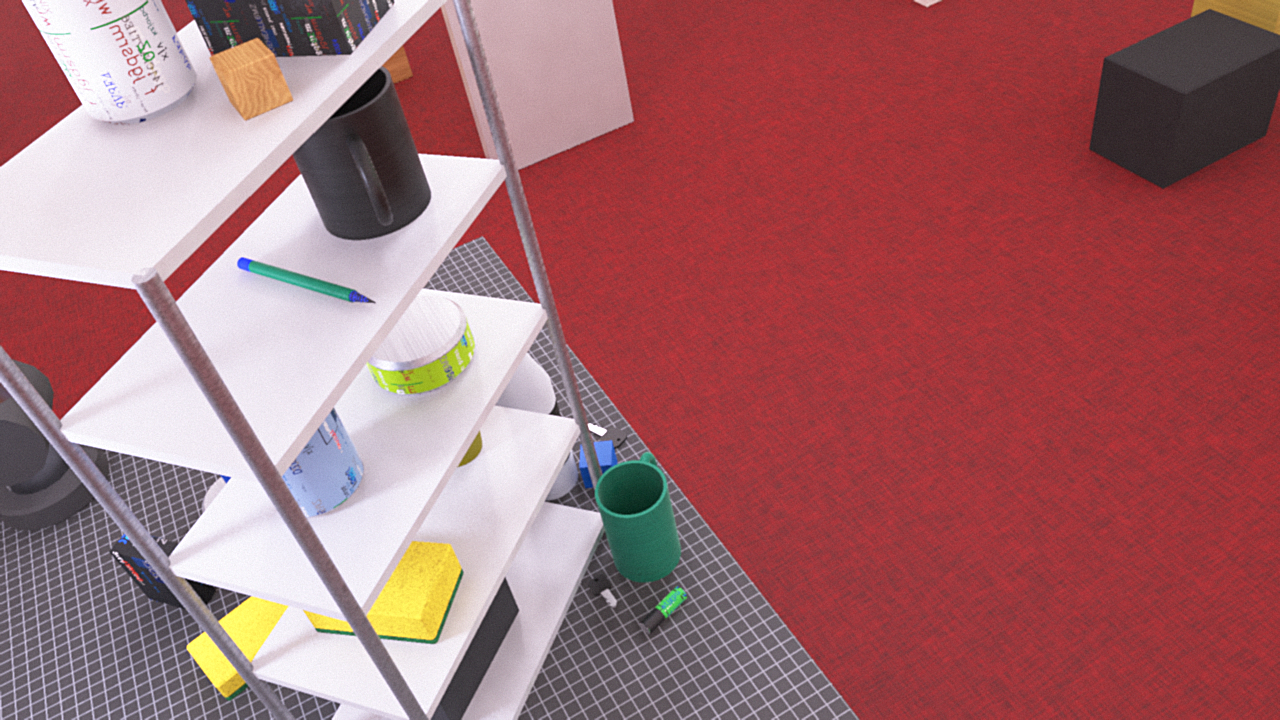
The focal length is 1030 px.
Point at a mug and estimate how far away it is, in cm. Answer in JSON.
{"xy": [642, 534], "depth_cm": 93.9}
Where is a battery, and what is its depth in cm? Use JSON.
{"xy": [663, 610], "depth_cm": 94.8}
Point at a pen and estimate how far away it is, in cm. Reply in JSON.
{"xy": [302, 280], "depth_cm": 67.5}
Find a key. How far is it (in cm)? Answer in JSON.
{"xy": [610, 435], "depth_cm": 113.0}
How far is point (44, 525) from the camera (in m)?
1.16
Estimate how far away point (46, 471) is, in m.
1.15
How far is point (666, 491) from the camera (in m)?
0.94
